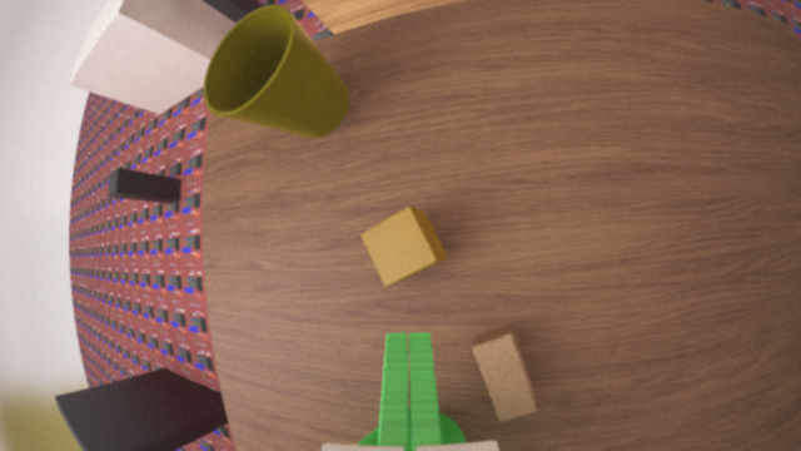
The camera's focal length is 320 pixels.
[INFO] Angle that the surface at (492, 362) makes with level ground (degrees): 0
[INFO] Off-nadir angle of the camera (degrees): 19
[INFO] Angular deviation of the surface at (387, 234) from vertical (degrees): 90
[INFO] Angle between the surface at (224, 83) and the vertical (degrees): 8
